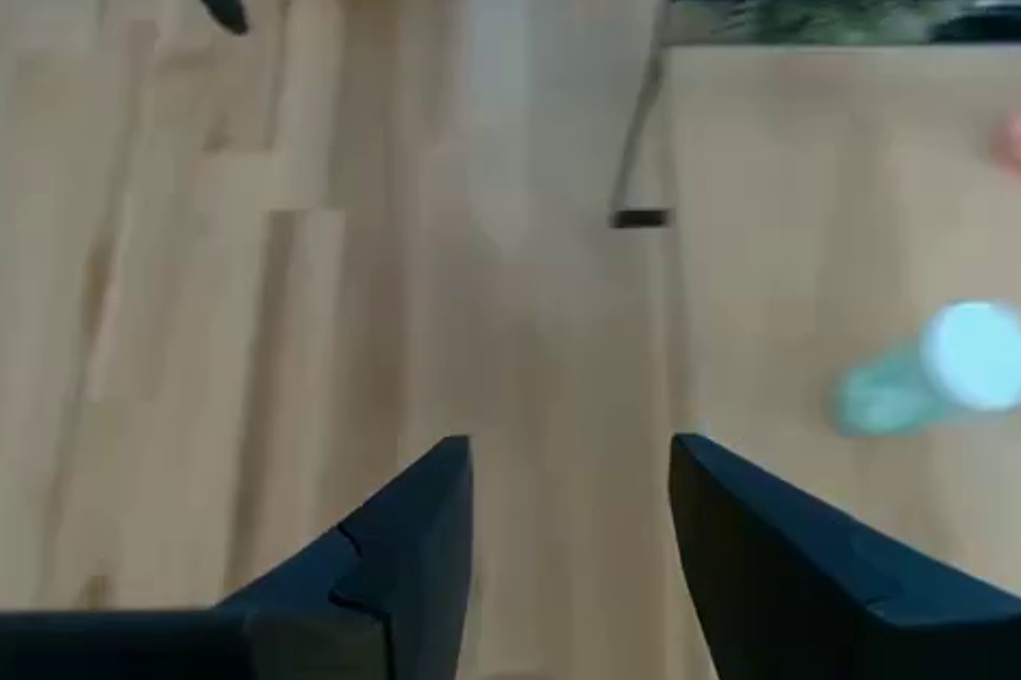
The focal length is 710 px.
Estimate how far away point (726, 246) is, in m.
0.243
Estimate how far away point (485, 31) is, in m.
0.447
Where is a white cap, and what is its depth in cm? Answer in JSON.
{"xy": [982, 344], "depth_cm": 16.8}
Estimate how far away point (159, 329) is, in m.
0.392
